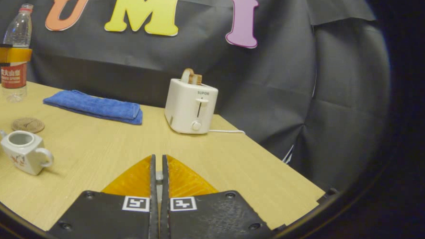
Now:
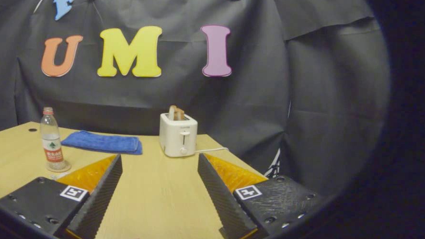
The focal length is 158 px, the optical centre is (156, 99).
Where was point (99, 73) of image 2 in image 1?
[106, 27]
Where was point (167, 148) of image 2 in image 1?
[176, 120]
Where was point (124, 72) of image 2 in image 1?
[135, 27]
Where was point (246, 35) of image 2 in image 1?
[274, 12]
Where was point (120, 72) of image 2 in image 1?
[131, 27]
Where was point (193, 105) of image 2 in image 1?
[210, 76]
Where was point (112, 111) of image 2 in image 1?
[114, 72]
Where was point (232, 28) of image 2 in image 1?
[260, 2]
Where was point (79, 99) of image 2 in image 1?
[78, 57]
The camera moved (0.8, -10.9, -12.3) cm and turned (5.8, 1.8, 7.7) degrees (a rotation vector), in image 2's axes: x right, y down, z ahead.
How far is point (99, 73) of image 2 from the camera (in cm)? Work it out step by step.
In image 1: (106, 27)
Lens distortion: too large to triangulate
Depth ≈ 78.4 cm
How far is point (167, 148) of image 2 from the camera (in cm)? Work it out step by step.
In image 1: (176, 120)
Lens distortion: too large to triangulate
Depth ≈ 58.3 cm
